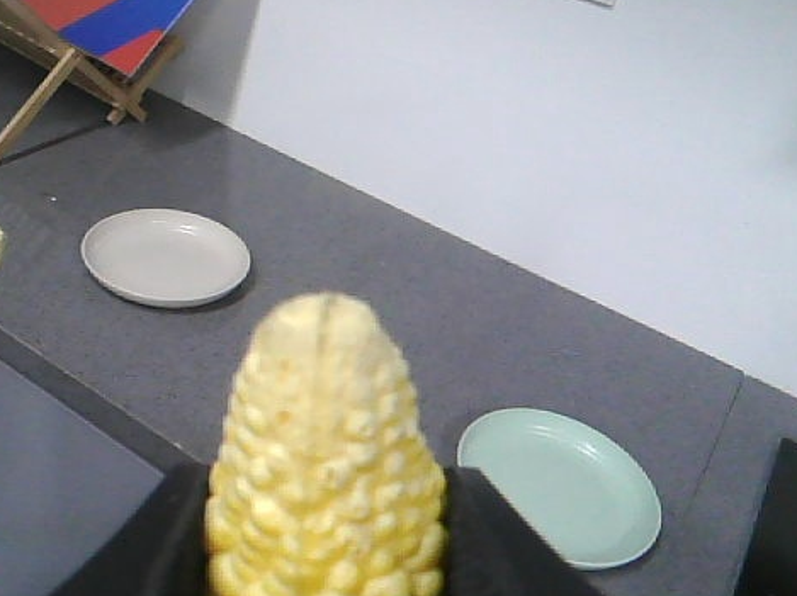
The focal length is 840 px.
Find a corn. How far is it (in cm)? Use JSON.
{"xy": [323, 510], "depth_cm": 10.3}
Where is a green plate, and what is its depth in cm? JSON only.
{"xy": [573, 484], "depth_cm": 83.9}
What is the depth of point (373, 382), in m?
0.108
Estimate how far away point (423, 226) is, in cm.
122.7
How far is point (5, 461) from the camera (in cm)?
102.7
